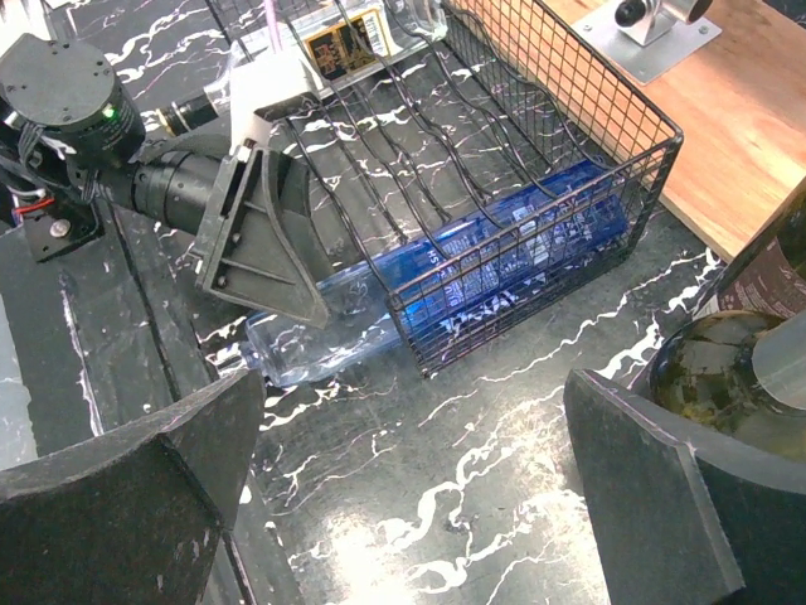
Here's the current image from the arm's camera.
<question>Suppose the bottle near (758, 374) gets nudged to the right in the picture; would it end up more centred?</question>
<answer>no</answer>
<question>If this image were spun half a turn, would the gripper appear right of the bottle near (758, 374)?</question>
<answer>yes</answer>
